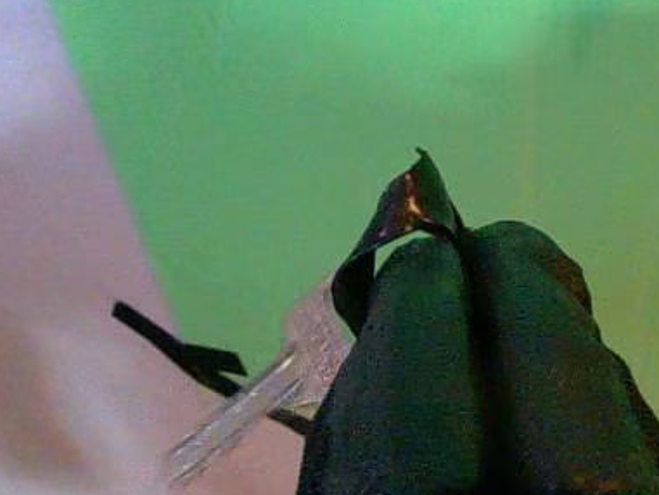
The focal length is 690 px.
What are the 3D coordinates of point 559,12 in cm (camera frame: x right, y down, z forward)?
(5.2, -5.3, 14.7)

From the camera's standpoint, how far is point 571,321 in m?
0.068

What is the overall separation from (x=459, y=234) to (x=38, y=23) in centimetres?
18.0

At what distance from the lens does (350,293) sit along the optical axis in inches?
3.75

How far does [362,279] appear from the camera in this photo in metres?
0.093

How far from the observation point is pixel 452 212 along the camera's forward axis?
3.86 inches

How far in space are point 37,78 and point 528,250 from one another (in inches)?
8.05

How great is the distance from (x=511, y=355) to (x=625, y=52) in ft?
0.358

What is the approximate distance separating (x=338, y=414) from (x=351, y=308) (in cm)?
3.3

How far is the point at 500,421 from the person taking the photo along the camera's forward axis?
6.1cm

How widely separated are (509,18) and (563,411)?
0.119 m

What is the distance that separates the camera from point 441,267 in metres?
0.079

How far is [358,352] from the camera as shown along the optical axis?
0.070 metres

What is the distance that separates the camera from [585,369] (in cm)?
6.2

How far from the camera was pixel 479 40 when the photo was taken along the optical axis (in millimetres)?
160

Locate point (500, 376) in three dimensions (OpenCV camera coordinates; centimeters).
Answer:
(1.6, 1.2, 6.4)

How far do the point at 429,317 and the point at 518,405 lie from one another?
12 mm

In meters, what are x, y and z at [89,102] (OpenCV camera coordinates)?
(-0.079, -0.048, 0.234)
